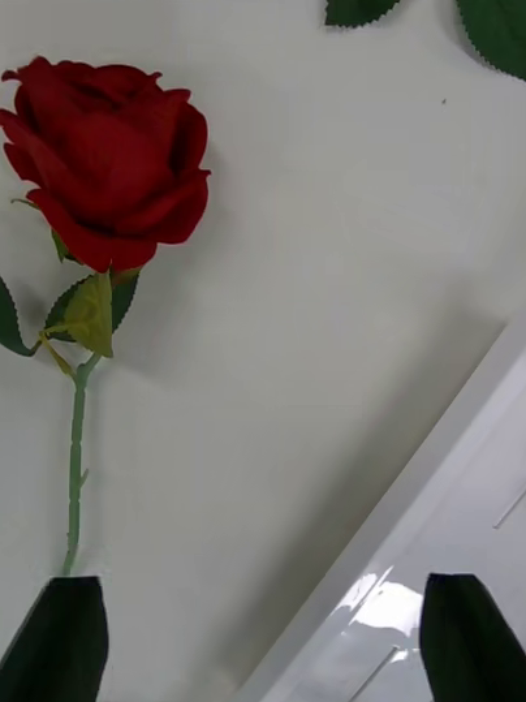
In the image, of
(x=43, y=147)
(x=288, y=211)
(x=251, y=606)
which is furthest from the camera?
(x=251, y=606)

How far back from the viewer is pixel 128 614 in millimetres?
327

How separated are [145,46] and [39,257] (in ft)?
0.365

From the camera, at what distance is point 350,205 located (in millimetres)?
247

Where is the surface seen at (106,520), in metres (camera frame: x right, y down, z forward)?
(-0.093, 0.101, 0.304)

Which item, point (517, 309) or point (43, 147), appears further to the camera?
point (517, 309)

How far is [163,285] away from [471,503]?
21.0 centimetres

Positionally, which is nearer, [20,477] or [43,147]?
[43,147]

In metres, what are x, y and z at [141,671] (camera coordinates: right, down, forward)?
(-0.082, 0.215, 0.344)

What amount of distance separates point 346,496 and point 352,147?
191 millimetres

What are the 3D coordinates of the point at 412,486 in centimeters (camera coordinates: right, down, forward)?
(7.7, 7.0, 26.7)

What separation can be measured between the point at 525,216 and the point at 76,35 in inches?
8.92

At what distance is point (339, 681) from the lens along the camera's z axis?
1.113ft

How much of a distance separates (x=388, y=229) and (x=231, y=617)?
0.841 feet

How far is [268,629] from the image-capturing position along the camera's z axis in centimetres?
33.2

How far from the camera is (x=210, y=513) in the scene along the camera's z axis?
0.303m

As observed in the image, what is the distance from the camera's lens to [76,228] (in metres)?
0.193

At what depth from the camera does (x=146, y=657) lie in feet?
1.113

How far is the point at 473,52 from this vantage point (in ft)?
0.743

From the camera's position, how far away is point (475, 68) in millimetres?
228

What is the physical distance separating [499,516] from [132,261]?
24.6cm

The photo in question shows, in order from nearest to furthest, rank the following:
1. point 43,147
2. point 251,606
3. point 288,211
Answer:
1. point 43,147
2. point 288,211
3. point 251,606

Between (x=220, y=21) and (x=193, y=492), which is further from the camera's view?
(x=193, y=492)
